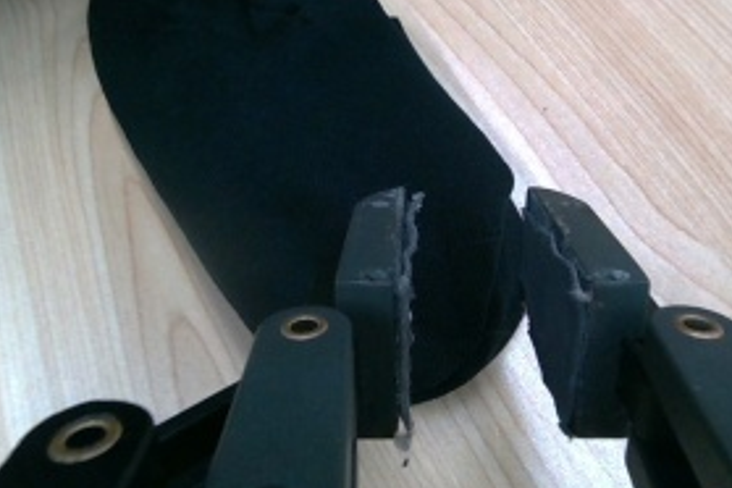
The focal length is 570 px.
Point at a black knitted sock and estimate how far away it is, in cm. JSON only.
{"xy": [284, 111], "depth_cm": 17.4}
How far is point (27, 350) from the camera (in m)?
0.149
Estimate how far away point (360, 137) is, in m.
0.168
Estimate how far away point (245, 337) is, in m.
0.144
